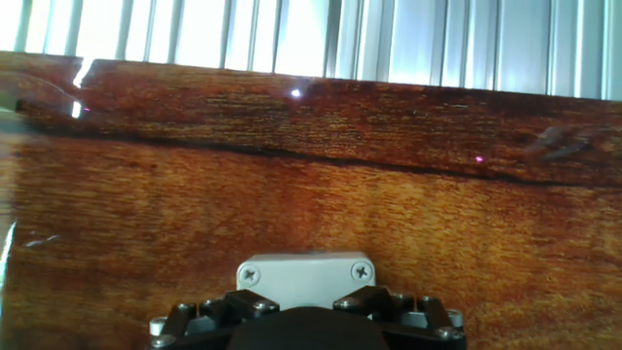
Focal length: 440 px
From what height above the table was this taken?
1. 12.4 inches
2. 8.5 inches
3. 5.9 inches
1
